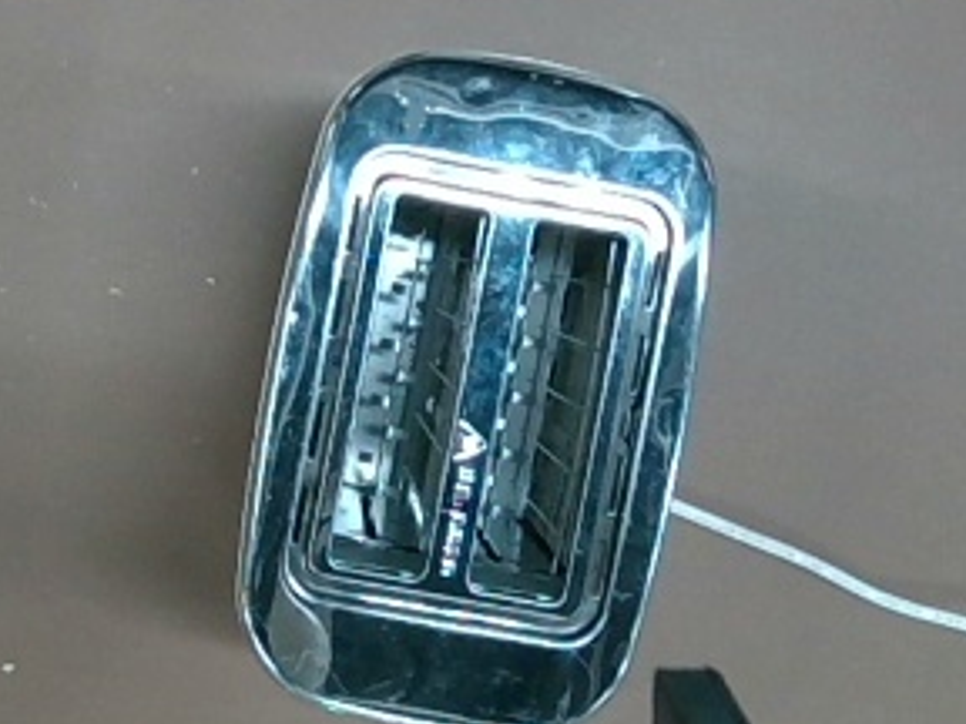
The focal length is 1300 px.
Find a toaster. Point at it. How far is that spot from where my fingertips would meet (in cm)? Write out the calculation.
Where the fingertips would meet: at (271, 695), depth ≈ 16.4 cm
Toaster: at (484, 417), depth ≈ 47.5 cm
Ahead = object depth − fingertip depth = 47.5 − 16.4 = 31.1 cm
Right of the fingertips ≈ 5.8 cm
Down from the fingertips ≈ 1.1 cm
Straight-line distance = √(ahead² + right² + down²) = √(31.1² + 5.8² + 1.1²) = 31.7 cm
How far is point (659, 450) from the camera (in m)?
0.480
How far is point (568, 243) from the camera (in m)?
0.523
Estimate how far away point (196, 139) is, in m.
0.652
